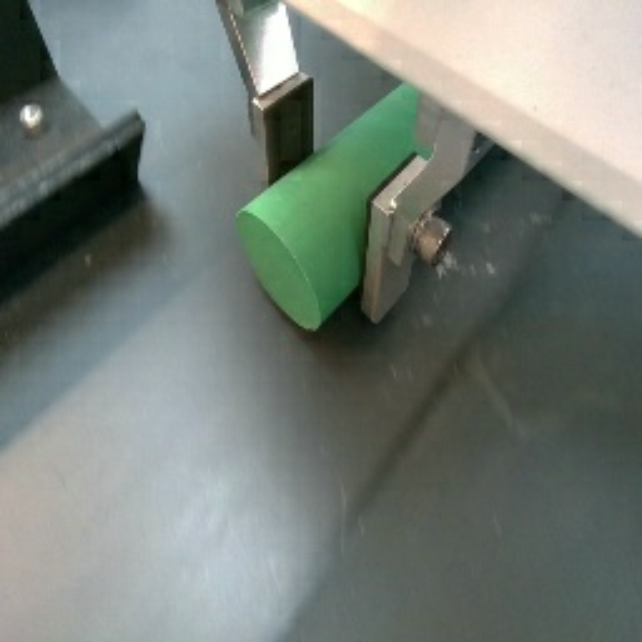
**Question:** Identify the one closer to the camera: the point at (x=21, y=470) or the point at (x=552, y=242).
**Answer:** The point at (x=21, y=470).

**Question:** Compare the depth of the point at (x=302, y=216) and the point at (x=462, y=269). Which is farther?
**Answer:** The point at (x=462, y=269).

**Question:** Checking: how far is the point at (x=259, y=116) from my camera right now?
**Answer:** ~12.9 cm.

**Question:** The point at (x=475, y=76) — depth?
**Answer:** ~6.7 cm.

